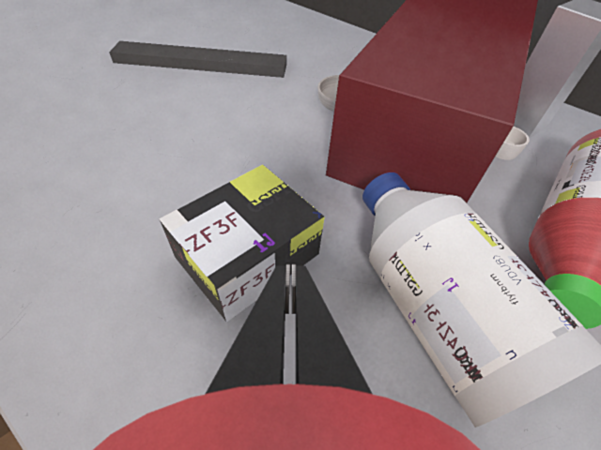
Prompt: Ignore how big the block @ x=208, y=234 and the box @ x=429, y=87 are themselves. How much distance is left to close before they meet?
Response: 6.0 cm

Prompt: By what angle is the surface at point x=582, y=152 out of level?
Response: 60 deg

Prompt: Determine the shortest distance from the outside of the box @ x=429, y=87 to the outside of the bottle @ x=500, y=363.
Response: 1.6 cm

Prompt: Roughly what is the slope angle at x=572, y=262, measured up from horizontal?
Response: 49 deg

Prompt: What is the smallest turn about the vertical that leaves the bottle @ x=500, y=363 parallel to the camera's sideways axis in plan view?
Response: 67 deg

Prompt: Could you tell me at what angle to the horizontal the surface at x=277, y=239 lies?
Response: 0 deg

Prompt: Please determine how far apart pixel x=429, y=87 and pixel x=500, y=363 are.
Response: 16.7 cm

